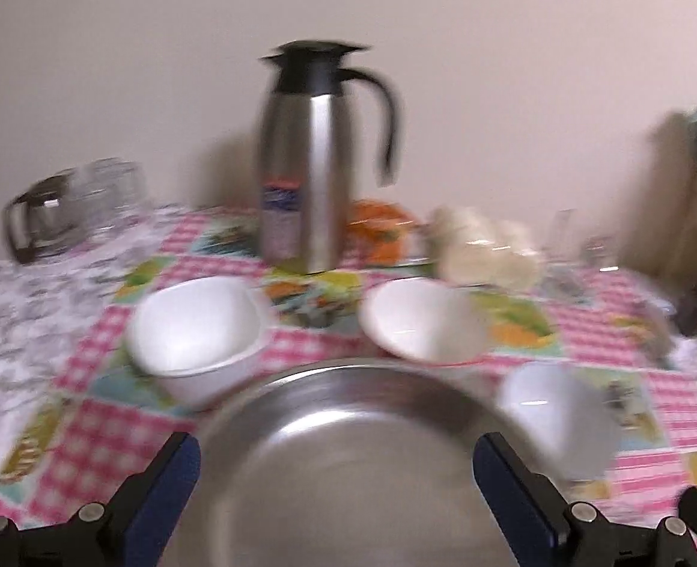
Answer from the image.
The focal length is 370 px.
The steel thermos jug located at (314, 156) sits 15.0 inches from the camera.
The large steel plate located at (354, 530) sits 7.1 inches from the camera.
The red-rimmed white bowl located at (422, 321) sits 13.6 inches from the camera.
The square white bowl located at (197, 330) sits 12.6 inches from the camera.
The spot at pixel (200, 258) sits 18.1 inches from the camera.
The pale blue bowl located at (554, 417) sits 10.6 inches from the camera.
